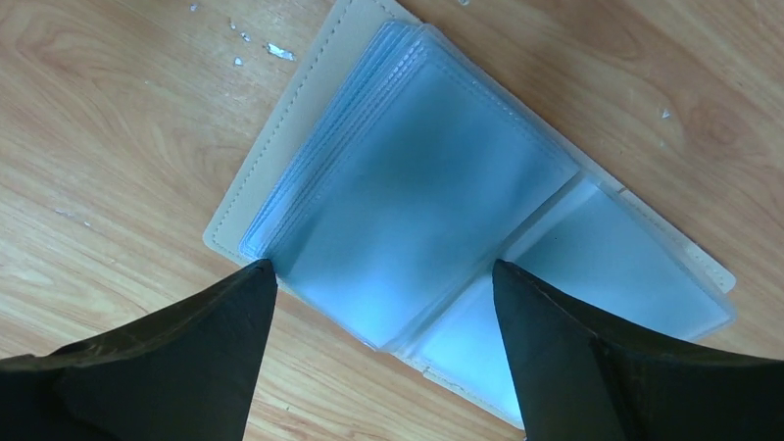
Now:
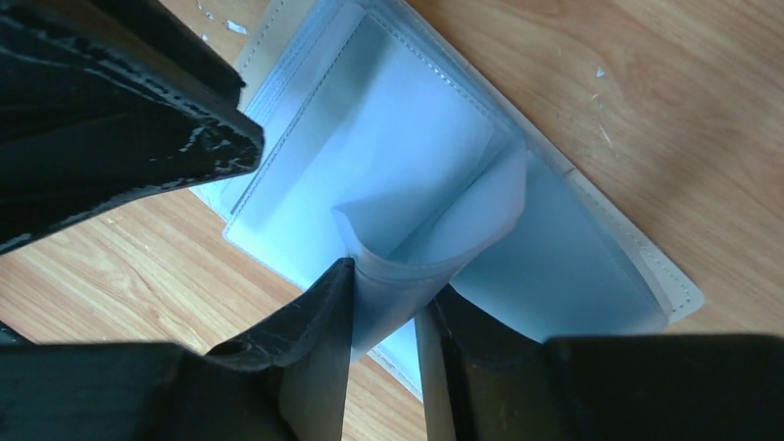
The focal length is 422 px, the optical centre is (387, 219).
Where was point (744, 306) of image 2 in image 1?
[751, 305]
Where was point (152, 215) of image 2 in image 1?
[166, 252]
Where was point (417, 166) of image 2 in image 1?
[490, 204]
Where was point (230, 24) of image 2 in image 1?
[272, 48]
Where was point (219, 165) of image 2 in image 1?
moved
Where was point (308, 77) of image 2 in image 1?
[373, 114]
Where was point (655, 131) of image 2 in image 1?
[704, 167]
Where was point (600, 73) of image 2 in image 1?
[665, 114]
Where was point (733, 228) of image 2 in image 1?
[754, 245]
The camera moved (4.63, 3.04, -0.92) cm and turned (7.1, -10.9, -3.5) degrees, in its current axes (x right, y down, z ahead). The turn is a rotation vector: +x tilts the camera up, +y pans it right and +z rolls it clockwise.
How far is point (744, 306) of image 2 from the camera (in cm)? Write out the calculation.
In image 1: (751, 305)
Lens distortion: small
With the camera's turn undone = (751, 305) rotated by (-7.1, 10.9, 3.5) degrees = (933, 419)
Disparity in x = 933 − 744 = 189 px
Pixels from centre = 933 − 387 = 546 px
Depth = (focal length × move right − pixels from centre × move ahead) ÷ disparity = (422 × 4.63 − 546 × (-0.92)) ÷ 189 = (1953.86 − (-502.32)) ÷ 189 = 2456.18 ÷ 189 = 13.0 cm
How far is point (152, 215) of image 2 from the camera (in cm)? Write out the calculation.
In image 1: (166, 252)
Lens distortion: small
With the camera's turn undone = (166, 252) rotated by (-7.1, 10.9, 3.5) degrees = (255, 290)
Disparity in x = 255 − 152 = 103 px
Pixels from centre = 255 − 387 = -132 px
Depth = (focal length × move right − pixels from centre × move ahead) ÷ disparity = (422 × 4.63 − (-132) × (-0.92)) ÷ 103 = (1953.86 − 121.44) ÷ 103 = 1832.42 ÷ 103 = 17.8 cm
